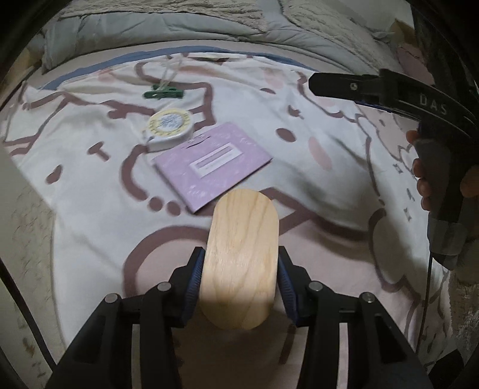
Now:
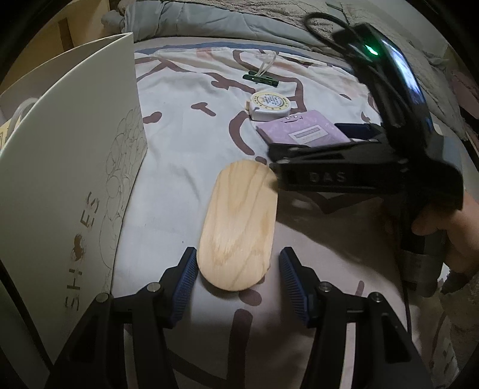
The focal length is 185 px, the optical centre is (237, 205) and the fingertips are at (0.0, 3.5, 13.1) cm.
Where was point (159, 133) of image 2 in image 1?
[60, 193]
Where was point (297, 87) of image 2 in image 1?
[206, 93]
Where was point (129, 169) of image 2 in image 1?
[39, 252]
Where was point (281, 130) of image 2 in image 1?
[180, 161]
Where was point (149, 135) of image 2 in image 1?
[53, 199]
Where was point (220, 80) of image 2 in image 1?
[118, 108]
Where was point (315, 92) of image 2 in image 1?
[228, 93]
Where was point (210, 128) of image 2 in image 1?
[103, 177]
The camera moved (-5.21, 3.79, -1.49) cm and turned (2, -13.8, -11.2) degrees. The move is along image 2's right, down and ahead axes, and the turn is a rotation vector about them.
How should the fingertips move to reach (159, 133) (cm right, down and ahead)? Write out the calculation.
Same point in image 1: (60, 193)
Lens distortion: too large to triangulate
Depth by eye ≈ 16.7 cm
Right of the camera ≈ -8.1 cm
Down from the camera ≈ -7.4 cm
Offset = (right, down, depth) - fingertips = (-8.1, -7.4, 16.7) - (0.0, 3.5, 13.1) = (-8.1, -10.9, 3.6) cm
Between the fingers? no
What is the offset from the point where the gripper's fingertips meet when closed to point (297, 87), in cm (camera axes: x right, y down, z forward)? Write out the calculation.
Same point in image 1: (206, 93)
Lens distortion: too large to triangulate
Depth by eye ≈ 22.0 cm
Right of the camera ≈ 8.8 cm
Down from the camera ≈ -17.3 cm
Offset = (right, down, depth) - fingertips = (8.8, -17.3, 22.0) - (0.0, 3.5, 13.1) = (8.8, -20.8, 8.9) cm
Between the fingers? no
